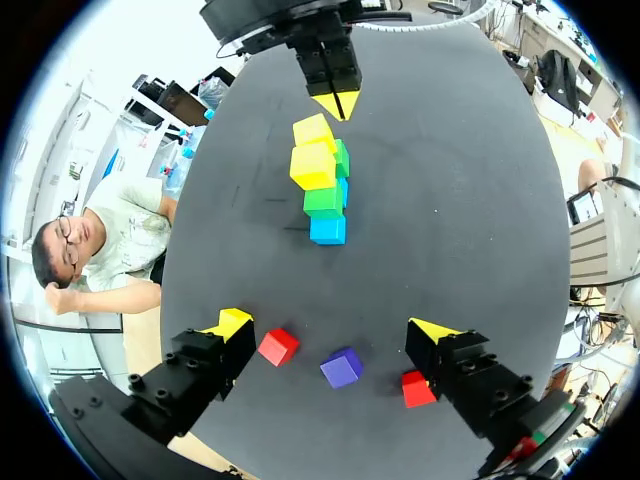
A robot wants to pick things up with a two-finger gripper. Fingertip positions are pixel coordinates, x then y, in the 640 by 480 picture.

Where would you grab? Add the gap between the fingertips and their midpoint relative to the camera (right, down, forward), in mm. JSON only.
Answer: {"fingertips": [[315, 377], [372, 343]], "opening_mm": 79, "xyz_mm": [14, 124, 198]}

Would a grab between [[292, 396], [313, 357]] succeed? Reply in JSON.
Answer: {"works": false, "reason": "misses"}

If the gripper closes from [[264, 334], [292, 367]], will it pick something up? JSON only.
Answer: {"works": true}

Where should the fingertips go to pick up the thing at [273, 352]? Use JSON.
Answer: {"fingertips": [[265, 332], [300, 359]]}

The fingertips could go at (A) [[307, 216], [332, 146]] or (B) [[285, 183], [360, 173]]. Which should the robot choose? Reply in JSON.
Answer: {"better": "B", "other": "finger_hits_object"}

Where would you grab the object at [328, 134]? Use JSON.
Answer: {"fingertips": [[288, 182], [357, 165]]}

